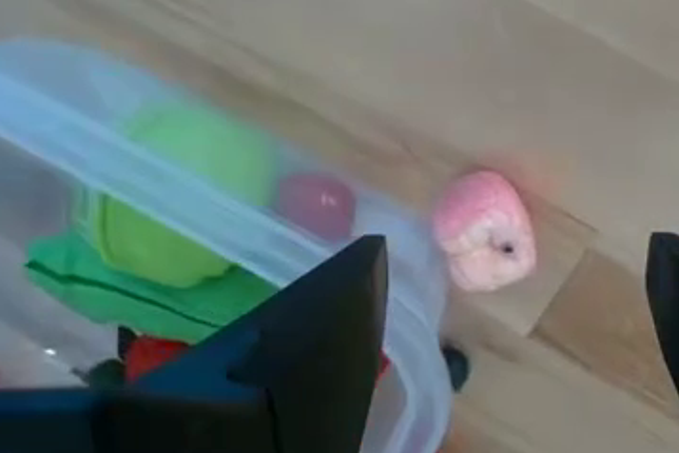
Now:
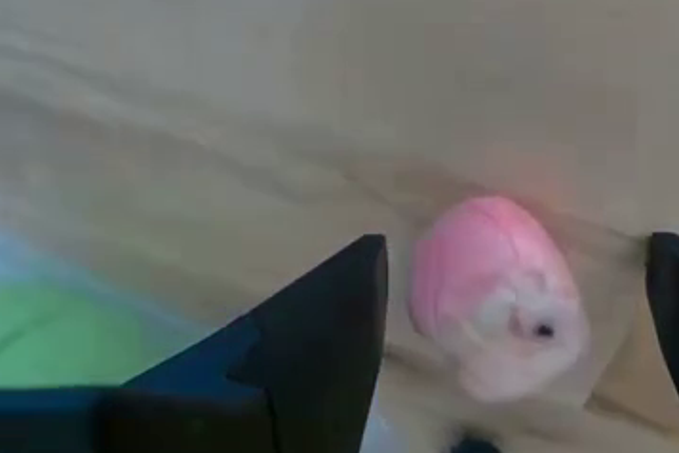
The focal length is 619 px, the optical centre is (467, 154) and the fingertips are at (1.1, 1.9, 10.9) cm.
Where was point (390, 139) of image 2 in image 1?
[431, 123]
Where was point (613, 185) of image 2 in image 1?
[569, 181]
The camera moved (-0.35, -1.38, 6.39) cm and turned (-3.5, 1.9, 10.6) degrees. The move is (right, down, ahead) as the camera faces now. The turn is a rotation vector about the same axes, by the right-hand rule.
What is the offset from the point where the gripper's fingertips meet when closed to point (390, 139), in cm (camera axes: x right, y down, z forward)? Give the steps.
In image 1: (431, 123)
Lens distortion: small
Corrected for the turn = (431, 123) rotated by (3.5, -1.9, -10.6) degrees = (402, 94)
Shift in y = 94 - 139 = -45 px
Pixels from centre = 94 - 154 = -60 px
Depth = (focal length * move down - pixels from centre * move ahead) / shift = (619 * (-1.38) - (-60) * 6.39) / (-45) = (-854.22 - (-383.4)) / (-45) = -470.82 / (-45) = 10.5 cm
Right of the camera = (x - centre x) * depth / focal length = (390 - 467) * 10.5 / 619 = -1.3 cm
Down from the camera = (y - centre y) * depth / focal length = (139 - 154) * 10.5 / 619 = -0.3 cm
From the fingertips = (right, down, depth) - fingertips = (-1.3, -0.3, 10.5) - (1.1, 1.9, 10.9) = (-2.4, -2.2, -0.4) cm
Between the fingers? no
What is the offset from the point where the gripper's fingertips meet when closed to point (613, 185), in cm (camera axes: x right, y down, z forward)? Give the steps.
In image 1: (569, 181)
Lens distortion: small
Corrected for the turn = (569, 181) rotated by (3.5, -1.9, -10.6) degrees = (548, 126)
Shift in x = 548 - 613 = -65 px
Pixels from centre = 548 - 467 = 81 px
Depth = (focal length * move right - pixels from centre * move ahead) / shift = (619 * (-0.35) - 81 * 6.39) / (-65) = (-216.65 - 517.59) / (-65) = -734.24 / (-65) = 11.3 cm
Right of the camera = (x - centre x) * depth / focal length = (613 - 467) * 11.3 / 619 = 2.7 cm
Down from the camera = (y - centre y) * depth / focal length = (185 - 154) * 11.3 / 619 = 0.6 cm
From the fingertips = (right, down, depth) - fingertips = (2.7, 0.6, 11.3) - (1.1, 1.9, 10.9) = (1.6, -1.3, 0.4) cm
Between the fingers? maybe
